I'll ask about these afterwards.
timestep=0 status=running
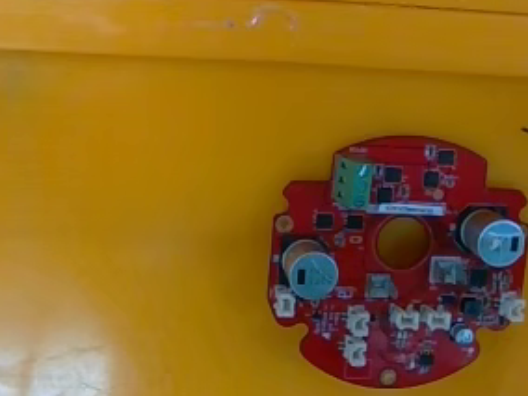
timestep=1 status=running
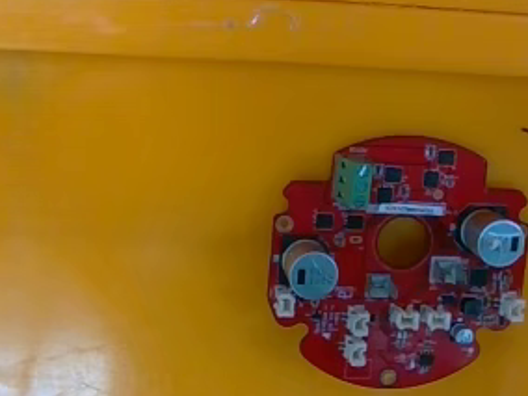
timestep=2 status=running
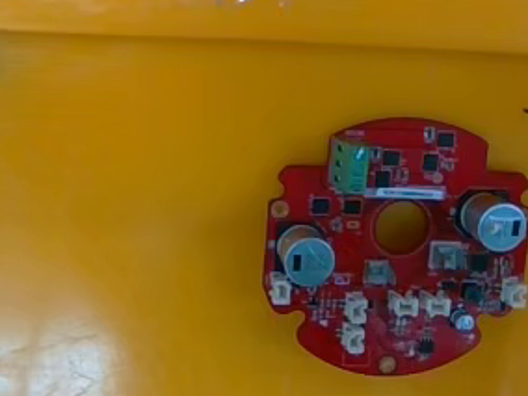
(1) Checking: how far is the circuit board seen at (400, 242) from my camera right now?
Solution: I'd estimate 25.2 cm.
